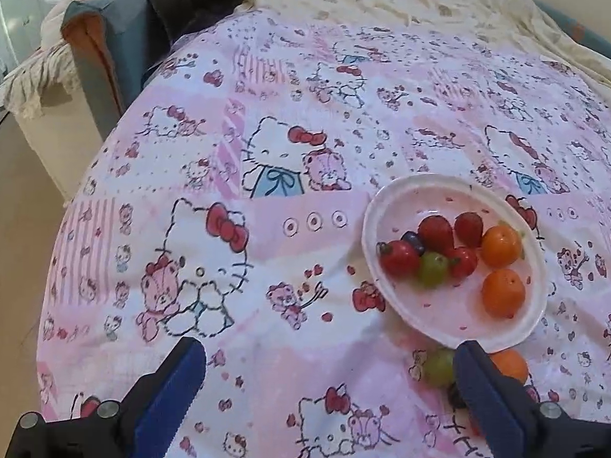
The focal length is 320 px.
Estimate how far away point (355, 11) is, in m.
0.761
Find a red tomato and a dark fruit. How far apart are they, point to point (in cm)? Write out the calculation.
Red tomato: at (397, 256), depth ≈ 26.7 cm
Dark fruit: at (434, 230), depth ≈ 28.6 cm
Difference in the image plane ≈ 4.7 cm
Depth difference = 28.6 - 26.7 = 1.9 cm
Straight-line distance = √(difference in the image plane² + depth difference²) = √(4.7² + 1.9²) = 5.1 cm
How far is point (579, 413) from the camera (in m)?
0.201
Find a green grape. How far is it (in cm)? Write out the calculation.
Position in the image: (434, 263)
Opposite edges: (430, 287), (437, 252)
Span in pixels = √((437 - 430)² + (287 - 252)²) = 36 px
Real span ≈ 3.1 cm
Depth = focal length · real span / span in pixels = 320 · 3.1 / 36 = 27.6 cm
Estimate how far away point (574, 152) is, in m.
0.421
